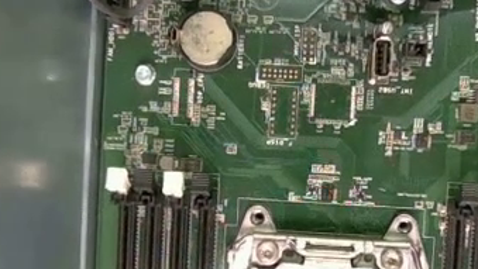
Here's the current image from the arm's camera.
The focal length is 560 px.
### The cpu cover seen at [322, 252] stays put; if you carried the coin battery there, would you move it right or left across the image?
right

### Is the coin battery too wide to fit in the gripper, which opens to 4 cm?
no

### Does the cpu cover seen at [322, 252] need to move down or up in the image so that it reaches the coin battery?
up

